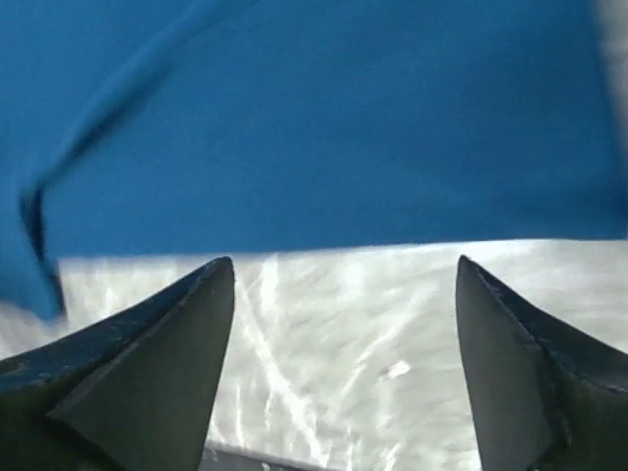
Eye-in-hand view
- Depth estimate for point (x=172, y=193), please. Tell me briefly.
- In camera coordinates, point (x=172, y=193) has a depth of 31.5 cm.
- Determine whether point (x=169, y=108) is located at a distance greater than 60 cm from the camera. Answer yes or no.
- No.
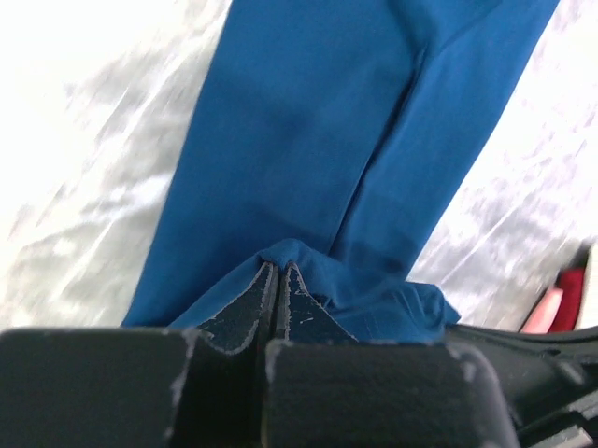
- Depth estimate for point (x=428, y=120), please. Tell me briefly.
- In camera coordinates, point (x=428, y=120) has a depth of 24.7 cm.
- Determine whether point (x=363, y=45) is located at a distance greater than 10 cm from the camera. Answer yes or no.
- Yes.
